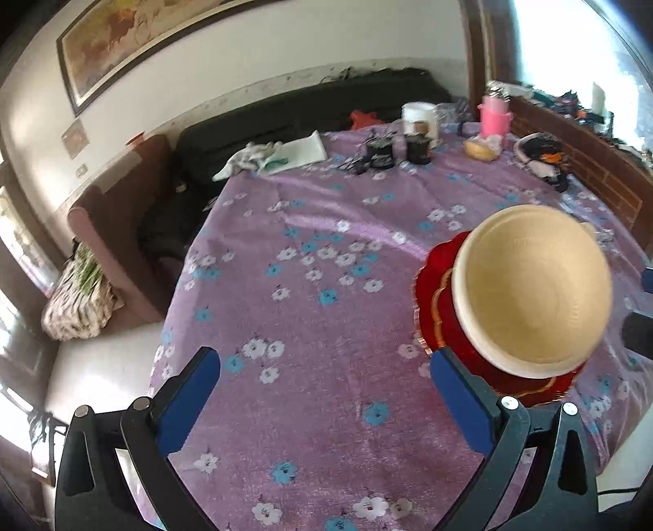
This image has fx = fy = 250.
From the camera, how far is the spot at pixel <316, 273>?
Around 0.321 metres
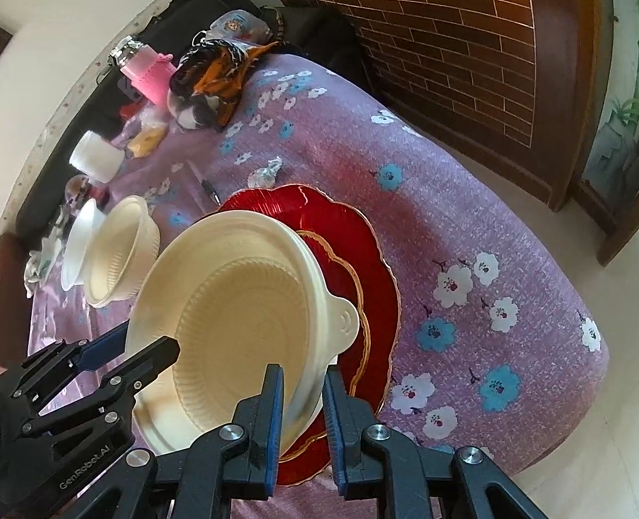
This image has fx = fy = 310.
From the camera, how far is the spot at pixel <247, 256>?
Around 0.184 metres
